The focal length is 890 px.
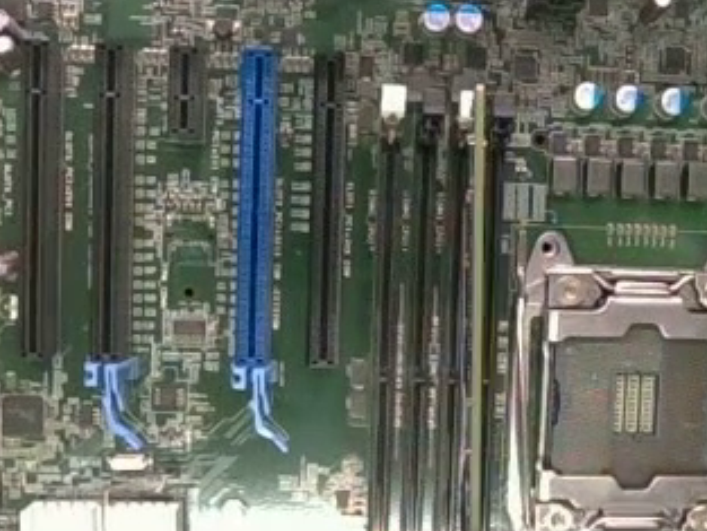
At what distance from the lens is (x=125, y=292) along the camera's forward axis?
0.267 m

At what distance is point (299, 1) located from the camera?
26.6cm

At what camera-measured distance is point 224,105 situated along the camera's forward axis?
267 mm

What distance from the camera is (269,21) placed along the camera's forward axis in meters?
0.267

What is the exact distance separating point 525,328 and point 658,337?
0.042 metres

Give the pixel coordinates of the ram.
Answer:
(479, 306)

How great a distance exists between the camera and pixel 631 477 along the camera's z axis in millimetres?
268

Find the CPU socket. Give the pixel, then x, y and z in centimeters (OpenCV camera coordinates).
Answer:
(638, 394), at (8.8, 4.0, 26.7)

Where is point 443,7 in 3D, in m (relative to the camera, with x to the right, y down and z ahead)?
(0.026, -0.074, 0.257)

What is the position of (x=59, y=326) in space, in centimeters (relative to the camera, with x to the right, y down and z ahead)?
(-8.6, 1.8, 27.0)

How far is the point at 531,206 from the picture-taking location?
0.268 metres

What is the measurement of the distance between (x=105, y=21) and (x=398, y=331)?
0.408 ft

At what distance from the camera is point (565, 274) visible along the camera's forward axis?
264 millimetres

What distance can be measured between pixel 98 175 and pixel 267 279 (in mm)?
57

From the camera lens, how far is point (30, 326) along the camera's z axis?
0.862 ft

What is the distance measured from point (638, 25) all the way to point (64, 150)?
0.175 metres
